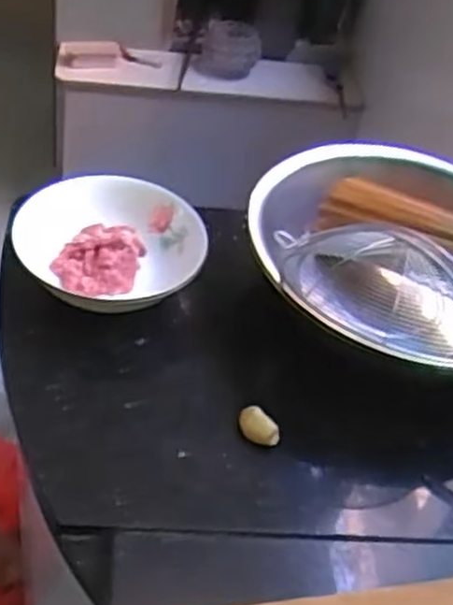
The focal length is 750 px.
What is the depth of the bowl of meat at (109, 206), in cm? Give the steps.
Opposite edges: (11, 243), (208, 243)
Physical size ≈ 18.3 cm
Size in the image = 208 - 11 = 197 px
Depth = focal length * physical size / size in the image = 750 * 18.3 / 197 = 69.7 cm
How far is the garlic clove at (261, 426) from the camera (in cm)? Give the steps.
Opposite edges: (238, 426), (278, 426)
Physical size ≈ 3.2 cm
Size in the image = 278 - 238 = 40 px
Depth = focal length * physical size / size in the image = 750 * 3.2 / 40 = 60.0 cm
